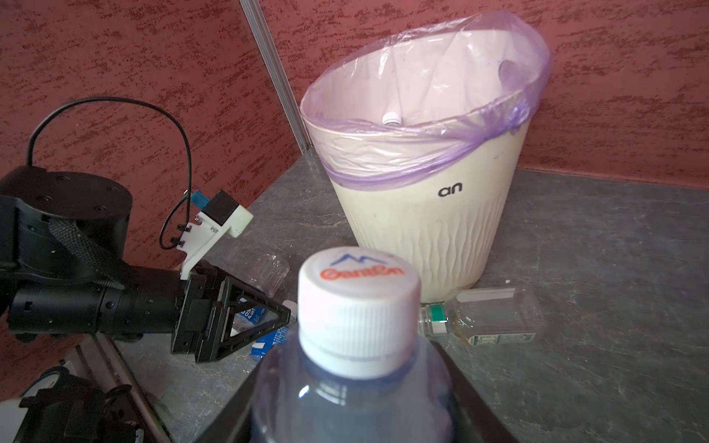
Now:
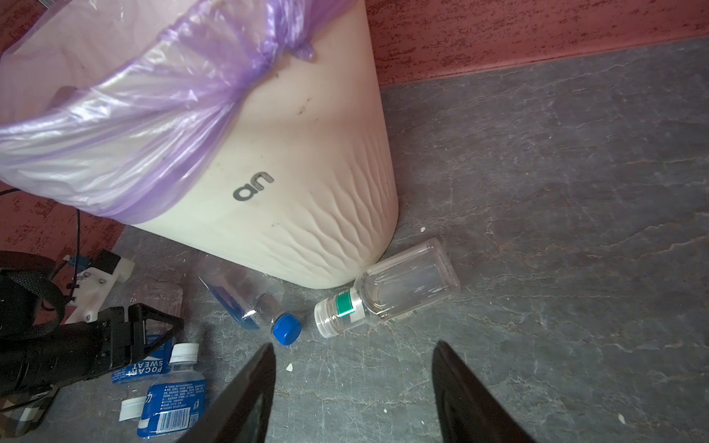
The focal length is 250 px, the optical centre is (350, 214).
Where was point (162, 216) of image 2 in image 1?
[394, 190]
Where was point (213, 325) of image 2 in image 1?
hidden
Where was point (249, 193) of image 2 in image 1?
[446, 193]
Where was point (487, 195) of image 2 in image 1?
[573, 271]
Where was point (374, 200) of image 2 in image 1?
[487, 236]
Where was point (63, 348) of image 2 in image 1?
moved
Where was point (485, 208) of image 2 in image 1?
[570, 281]
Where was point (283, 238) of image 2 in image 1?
[433, 233]
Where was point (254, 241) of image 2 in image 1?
[418, 228]
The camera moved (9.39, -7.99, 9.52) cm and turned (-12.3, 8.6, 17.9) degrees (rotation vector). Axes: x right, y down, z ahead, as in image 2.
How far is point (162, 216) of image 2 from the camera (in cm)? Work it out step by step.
Same point in image 1: (394, 190)
Lens distortion: small
Corrected for the turn = (394, 190) rotated by (12.3, -8.6, -17.9) degrees = (339, 128)
Shift in x = 339 − 162 = 177 px
Pixels from centre = 339 − 350 = -11 px
Depth = (focal length × move right − pixels from centre × move ahead) ÷ shift = (250 × 9.39 − (-11) × 9.52) ÷ 177 = (2347.5 − (-104.72)) ÷ 177 = 2452.22 ÷ 177 = 13.9 cm
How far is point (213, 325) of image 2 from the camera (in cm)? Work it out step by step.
Same point in image 1: hidden, so can't triangulate
Depth by eye ≈ 38.0 cm
